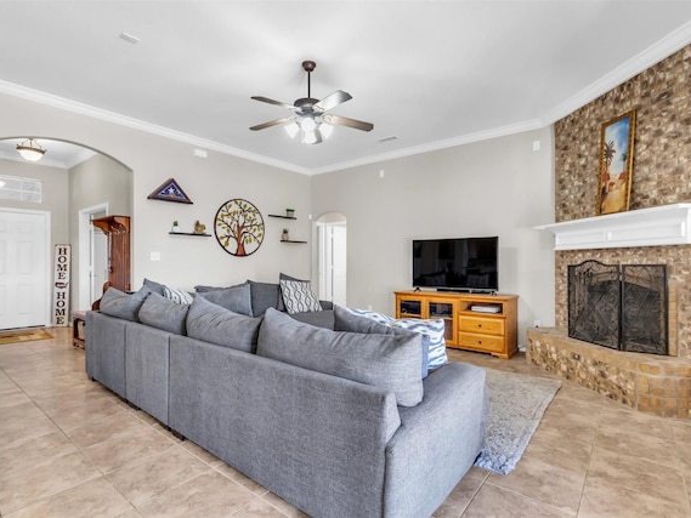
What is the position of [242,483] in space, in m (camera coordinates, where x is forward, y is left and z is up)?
(1.89, 0.53, -1.15)

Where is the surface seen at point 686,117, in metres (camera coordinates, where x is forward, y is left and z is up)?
(2.92, -2.70, 1.12)

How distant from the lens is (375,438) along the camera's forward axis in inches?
52.1

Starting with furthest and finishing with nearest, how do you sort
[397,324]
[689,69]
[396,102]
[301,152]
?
[301,152], [396,102], [689,69], [397,324]

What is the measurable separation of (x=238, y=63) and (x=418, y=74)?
1.63m

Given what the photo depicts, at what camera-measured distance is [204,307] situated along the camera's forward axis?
2.44m

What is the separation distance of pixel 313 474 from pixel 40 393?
9.73 ft

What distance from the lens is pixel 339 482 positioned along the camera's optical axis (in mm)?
1443

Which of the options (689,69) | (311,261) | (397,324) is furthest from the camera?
(311,261)

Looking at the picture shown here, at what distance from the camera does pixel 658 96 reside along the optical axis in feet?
10.3

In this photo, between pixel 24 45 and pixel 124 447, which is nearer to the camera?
pixel 124 447

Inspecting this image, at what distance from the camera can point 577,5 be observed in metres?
2.52

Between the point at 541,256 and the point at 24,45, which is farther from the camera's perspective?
the point at 541,256

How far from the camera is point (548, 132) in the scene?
4.45 m

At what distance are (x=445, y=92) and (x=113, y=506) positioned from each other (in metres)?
4.11

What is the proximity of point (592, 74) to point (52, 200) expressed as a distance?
8.12m

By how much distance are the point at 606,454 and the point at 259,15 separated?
3635 millimetres

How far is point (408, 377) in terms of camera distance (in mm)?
1466

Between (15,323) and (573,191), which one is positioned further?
(15,323)

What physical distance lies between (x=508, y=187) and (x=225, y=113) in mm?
3621

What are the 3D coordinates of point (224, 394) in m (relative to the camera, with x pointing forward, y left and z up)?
(1.95, 0.64, -0.72)

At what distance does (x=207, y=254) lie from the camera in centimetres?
536

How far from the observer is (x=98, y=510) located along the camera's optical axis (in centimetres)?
168
